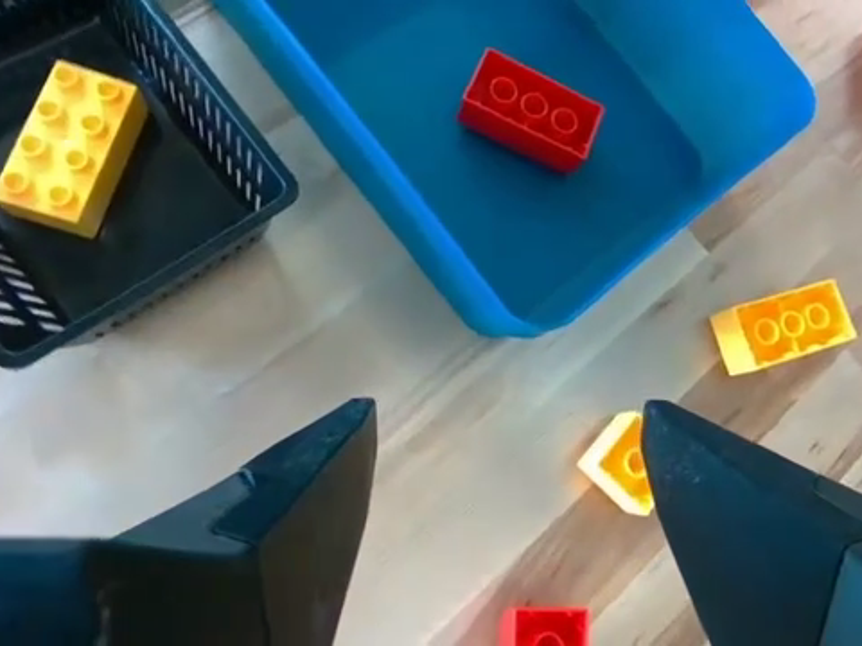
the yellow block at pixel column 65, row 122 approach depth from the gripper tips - 14.9 cm
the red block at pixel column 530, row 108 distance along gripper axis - 20.9 cm
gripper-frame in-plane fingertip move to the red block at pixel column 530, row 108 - 2.0 cm right; 6.0 cm up
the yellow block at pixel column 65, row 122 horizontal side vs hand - left
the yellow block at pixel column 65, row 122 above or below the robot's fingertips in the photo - above
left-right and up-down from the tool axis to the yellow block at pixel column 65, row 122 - 17.2 cm left; 5.4 cm up
